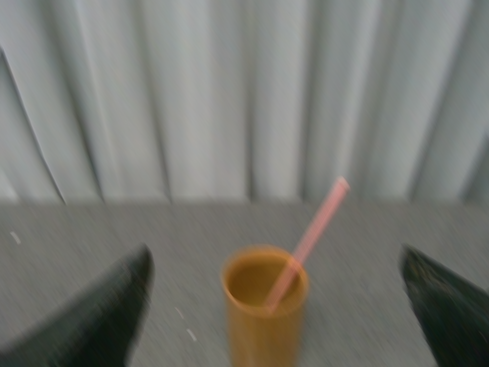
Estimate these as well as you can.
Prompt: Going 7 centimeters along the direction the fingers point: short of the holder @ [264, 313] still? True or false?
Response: True.

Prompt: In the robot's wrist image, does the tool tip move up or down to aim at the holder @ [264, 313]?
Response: In image space, the end effector points at the holder @ [264, 313] after moving down.

